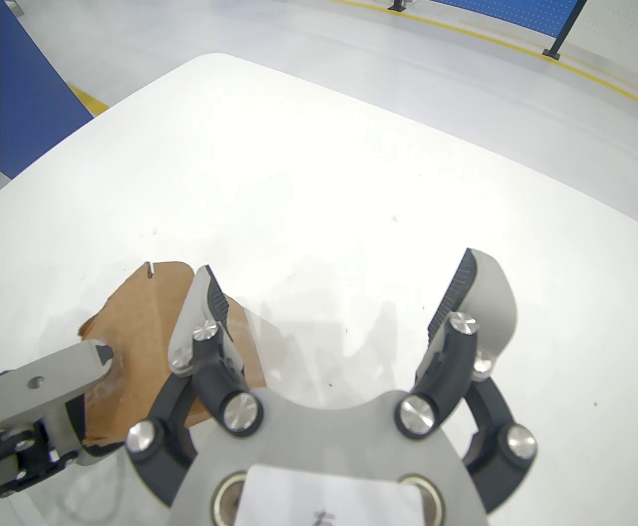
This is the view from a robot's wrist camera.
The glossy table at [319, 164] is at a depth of 0.3 metres.
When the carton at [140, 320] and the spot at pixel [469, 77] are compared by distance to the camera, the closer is the carton at [140, 320].
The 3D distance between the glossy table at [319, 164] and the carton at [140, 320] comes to 0.3 metres.
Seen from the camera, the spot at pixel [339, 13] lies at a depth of 2.2 metres.
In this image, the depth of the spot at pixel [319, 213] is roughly 0.3 metres.
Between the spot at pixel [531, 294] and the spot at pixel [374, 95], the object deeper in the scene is the spot at pixel [374, 95].
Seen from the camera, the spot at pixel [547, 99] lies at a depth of 1.6 metres.
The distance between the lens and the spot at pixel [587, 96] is 1.6 metres.
